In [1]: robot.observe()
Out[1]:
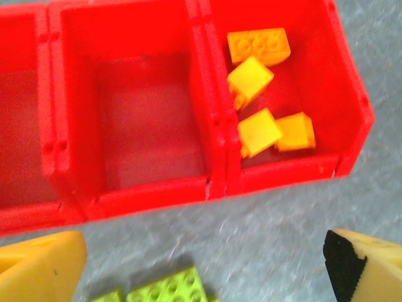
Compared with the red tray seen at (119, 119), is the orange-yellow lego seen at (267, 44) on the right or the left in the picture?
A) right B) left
A
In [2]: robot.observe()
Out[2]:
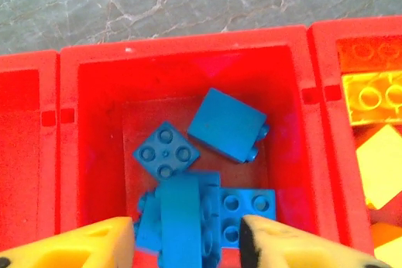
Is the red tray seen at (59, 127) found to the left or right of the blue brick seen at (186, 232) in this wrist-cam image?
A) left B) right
A
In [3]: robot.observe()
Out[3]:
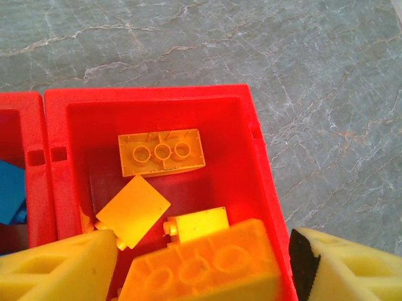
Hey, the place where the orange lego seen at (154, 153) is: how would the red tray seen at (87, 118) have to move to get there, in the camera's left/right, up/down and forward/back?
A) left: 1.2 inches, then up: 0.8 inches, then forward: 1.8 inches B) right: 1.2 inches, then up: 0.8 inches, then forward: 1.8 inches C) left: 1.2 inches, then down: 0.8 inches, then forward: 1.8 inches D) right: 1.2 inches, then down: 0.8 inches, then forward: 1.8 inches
D
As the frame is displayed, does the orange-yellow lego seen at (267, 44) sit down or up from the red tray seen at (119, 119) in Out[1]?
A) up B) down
A
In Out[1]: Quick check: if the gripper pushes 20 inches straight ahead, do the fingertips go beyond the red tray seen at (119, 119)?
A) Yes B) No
A
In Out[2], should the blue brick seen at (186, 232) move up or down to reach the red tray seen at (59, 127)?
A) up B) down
A
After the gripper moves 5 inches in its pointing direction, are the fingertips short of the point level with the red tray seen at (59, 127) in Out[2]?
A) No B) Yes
A
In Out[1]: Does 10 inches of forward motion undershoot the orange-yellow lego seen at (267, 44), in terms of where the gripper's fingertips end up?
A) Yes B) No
B
